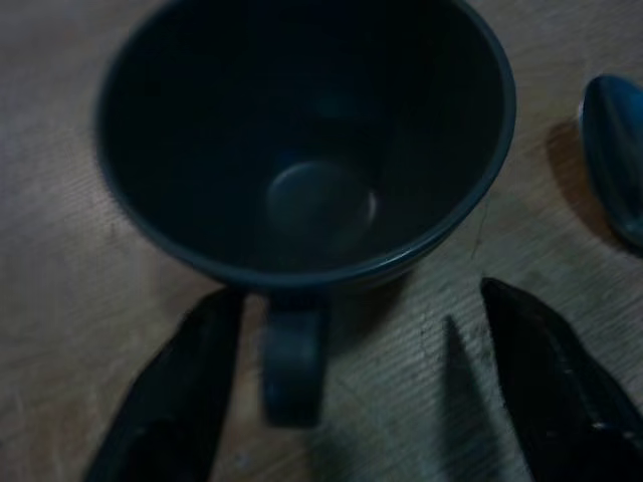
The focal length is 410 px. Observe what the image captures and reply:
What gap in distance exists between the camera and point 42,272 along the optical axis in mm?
155

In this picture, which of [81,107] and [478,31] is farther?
[81,107]

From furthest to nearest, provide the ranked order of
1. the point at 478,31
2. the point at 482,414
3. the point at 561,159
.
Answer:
the point at 561,159, the point at 482,414, the point at 478,31

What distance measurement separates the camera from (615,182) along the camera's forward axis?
0.466 ft

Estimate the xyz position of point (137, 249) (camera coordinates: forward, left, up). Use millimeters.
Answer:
(157, 74, -2)

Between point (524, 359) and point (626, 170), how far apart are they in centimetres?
9.5

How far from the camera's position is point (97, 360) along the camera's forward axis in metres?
0.140

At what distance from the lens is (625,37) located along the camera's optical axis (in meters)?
0.182

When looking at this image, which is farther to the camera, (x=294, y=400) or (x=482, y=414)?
(x=482, y=414)

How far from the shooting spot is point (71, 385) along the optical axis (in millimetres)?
137

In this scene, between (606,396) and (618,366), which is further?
(618,366)

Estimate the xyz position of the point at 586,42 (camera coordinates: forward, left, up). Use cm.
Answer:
(18.2, -11.2, 8.9)

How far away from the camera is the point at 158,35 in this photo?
0.098 meters

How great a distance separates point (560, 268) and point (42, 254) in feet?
0.626

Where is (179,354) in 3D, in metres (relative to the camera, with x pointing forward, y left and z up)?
(0.078, 0.029, -0.021)

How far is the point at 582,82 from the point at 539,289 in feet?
0.319

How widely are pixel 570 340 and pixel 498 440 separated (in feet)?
0.202

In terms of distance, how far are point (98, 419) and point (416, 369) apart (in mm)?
104

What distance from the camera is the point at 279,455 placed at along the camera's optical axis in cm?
12.5

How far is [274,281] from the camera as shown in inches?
2.81

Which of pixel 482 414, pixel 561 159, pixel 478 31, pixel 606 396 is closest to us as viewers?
pixel 606 396

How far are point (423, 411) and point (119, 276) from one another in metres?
0.117

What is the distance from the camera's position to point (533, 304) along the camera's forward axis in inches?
3.49
